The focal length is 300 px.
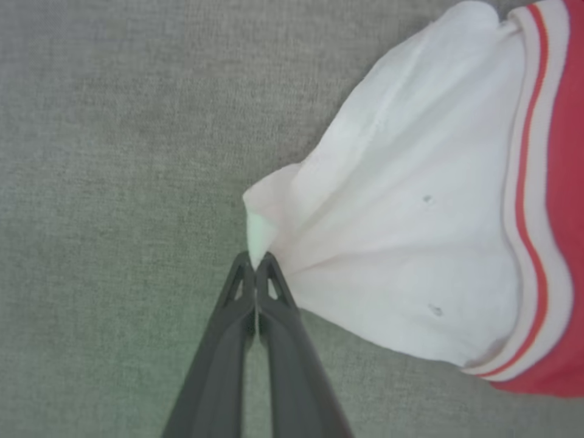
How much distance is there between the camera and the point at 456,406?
139 millimetres

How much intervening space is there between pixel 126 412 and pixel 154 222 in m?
0.089

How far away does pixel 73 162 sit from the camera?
130mm

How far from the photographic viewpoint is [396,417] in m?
0.138

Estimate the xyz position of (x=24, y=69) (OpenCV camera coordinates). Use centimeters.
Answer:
(-13.5, -7.6, 13.2)

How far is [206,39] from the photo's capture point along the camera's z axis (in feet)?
0.439

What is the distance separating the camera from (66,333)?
0.426ft

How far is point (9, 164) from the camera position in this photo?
13.0cm

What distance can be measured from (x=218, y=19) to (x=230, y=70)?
0.027 meters

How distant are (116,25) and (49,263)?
12.0 centimetres

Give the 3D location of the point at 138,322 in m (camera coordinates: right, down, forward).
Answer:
(-0.070, 0.047, 0.130)

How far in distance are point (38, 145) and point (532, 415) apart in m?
0.263

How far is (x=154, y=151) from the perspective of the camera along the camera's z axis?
130 mm

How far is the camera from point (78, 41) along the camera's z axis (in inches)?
5.23

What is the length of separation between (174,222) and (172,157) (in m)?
0.029

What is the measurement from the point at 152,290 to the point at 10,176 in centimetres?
9.2

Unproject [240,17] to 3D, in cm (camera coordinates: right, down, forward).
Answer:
(-2.4, -9.5, 13.5)

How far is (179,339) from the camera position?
0.131 metres
